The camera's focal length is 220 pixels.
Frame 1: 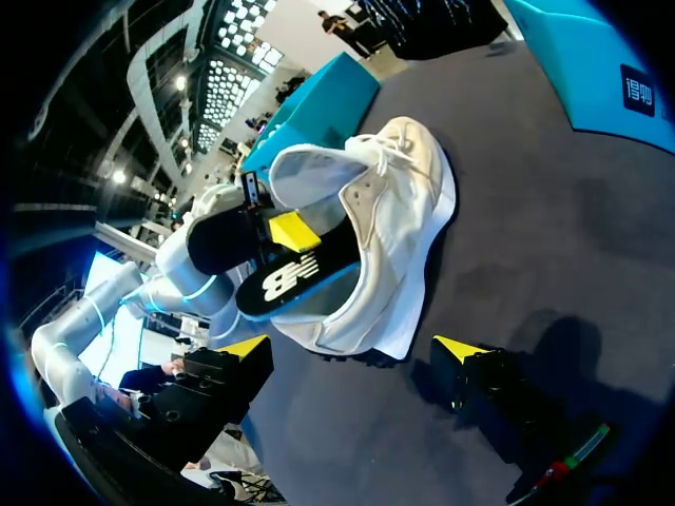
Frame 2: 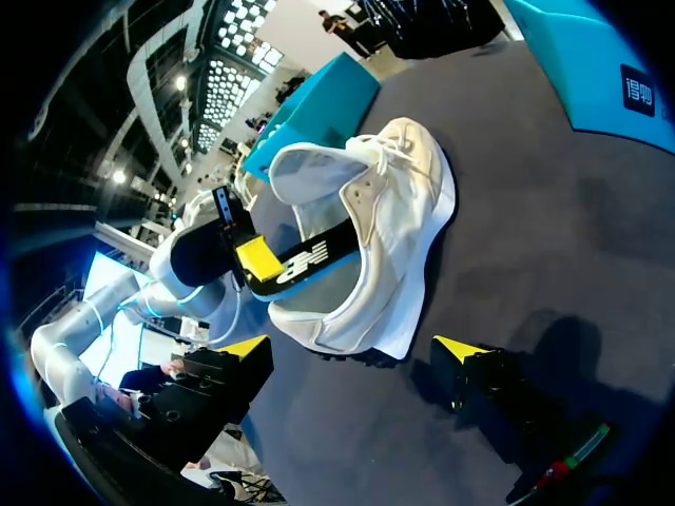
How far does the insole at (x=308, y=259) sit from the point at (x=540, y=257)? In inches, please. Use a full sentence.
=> The estimated distance from the insole at (x=308, y=259) to the point at (x=540, y=257) is 7.6 in.
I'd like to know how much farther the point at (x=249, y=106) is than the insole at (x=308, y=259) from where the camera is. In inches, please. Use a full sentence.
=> With the insole at (x=308, y=259) set to zero depth, the point at (x=249, y=106) sits at 198.6 in.
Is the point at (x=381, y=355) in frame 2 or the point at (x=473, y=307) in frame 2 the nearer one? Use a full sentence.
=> In the comparison between the point at (x=381, y=355) in frame 2 and the point at (x=473, y=307) in frame 2, the closer to the camera is the point at (x=473, y=307) in frame 2.
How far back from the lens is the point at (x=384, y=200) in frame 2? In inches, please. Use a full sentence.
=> The estimated depth of the point at (x=384, y=200) in frame 2 from the camera is 6.5 in.
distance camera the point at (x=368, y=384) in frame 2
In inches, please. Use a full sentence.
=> Seen from the camera, the point at (x=368, y=384) in frame 2 lies at a depth of 8.2 in.
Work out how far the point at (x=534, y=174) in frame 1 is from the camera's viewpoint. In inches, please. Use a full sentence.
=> The photo places the point at (x=534, y=174) in frame 1 at a depth of 6.0 in.
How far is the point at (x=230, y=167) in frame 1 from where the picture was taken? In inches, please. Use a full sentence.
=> The estimated depth of the point at (x=230, y=167) in frame 1 from the camera is 224.8 in.
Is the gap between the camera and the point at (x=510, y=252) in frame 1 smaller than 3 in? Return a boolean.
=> False
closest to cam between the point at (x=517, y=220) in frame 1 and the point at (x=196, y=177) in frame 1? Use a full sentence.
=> Of the point at (x=517, y=220) in frame 1 and the point at (x=196, y=177) in frame 1, the lower depth value goes to the point at (x=517, y=220) in frame 1.
